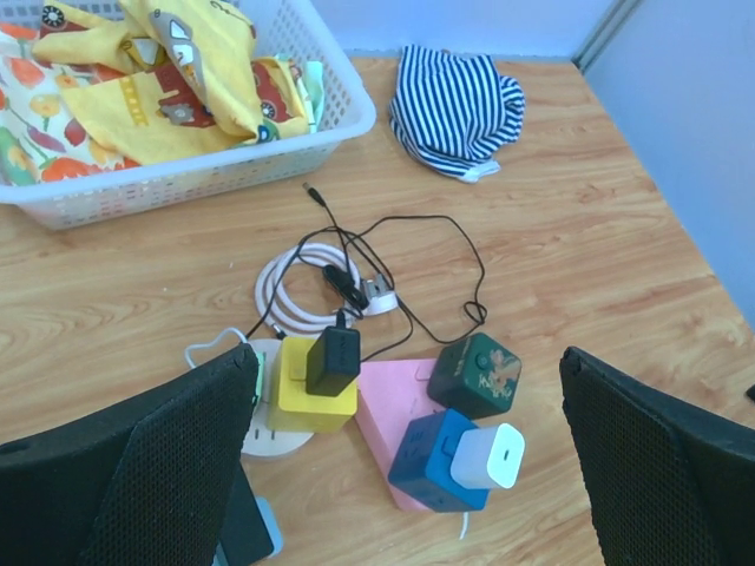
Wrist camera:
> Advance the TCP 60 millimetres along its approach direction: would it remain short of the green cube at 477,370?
Yes.
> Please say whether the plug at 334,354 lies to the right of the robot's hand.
No.
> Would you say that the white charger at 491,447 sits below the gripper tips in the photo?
Yes.
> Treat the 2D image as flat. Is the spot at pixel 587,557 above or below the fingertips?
Below.
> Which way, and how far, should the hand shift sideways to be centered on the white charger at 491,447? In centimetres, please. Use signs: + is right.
+5.8
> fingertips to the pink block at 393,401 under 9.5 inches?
No.
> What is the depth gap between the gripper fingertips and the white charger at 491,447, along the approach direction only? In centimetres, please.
6.3
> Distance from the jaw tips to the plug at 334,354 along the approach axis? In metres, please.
0.105
